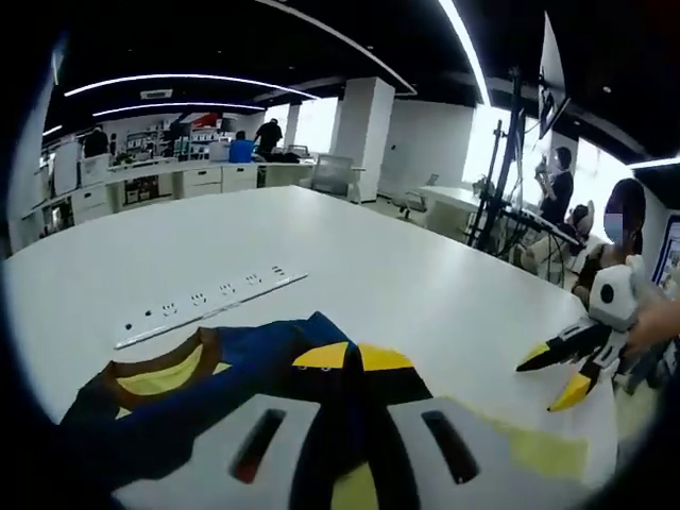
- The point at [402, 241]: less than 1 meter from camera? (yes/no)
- yes
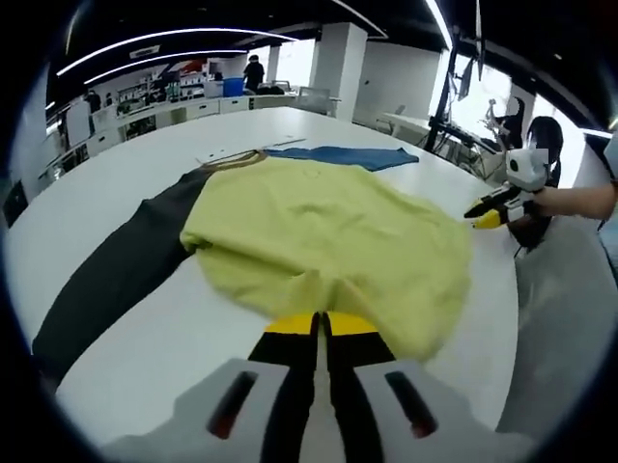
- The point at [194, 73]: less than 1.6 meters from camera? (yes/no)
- no
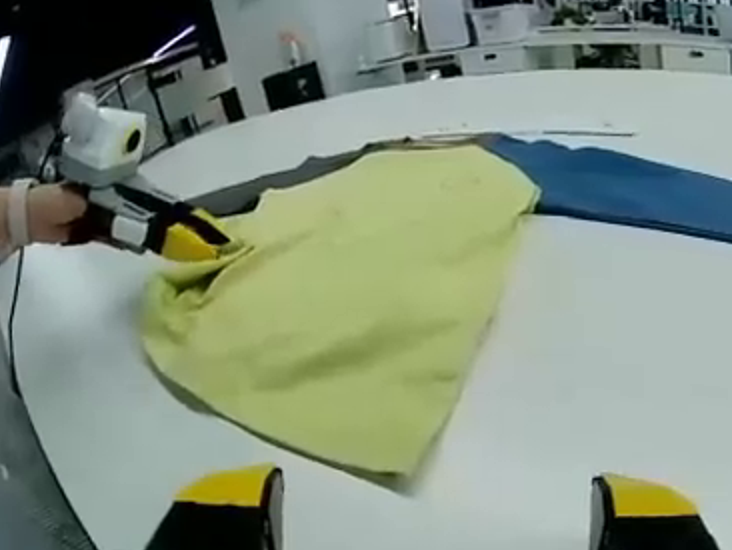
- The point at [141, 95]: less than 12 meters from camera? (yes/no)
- yes
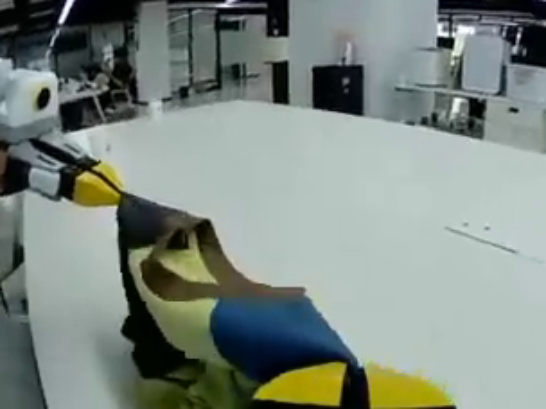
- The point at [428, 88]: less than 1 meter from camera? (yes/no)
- no
